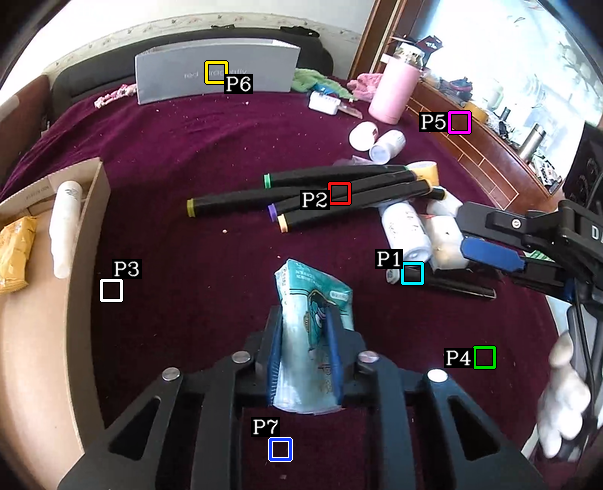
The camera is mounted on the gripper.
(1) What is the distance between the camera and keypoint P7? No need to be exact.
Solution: 9 cm or so.
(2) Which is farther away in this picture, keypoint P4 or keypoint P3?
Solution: Looks like keypoint P4.
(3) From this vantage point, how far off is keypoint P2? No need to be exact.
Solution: Keypoint P2 sits about 18 cm away.
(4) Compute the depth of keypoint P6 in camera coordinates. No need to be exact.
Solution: Its depth is about 27 cm.
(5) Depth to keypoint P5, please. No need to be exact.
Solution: 68 cm.
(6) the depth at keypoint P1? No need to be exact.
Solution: Close to 17 cm.
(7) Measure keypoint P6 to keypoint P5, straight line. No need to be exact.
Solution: They're about 93 cm apart.
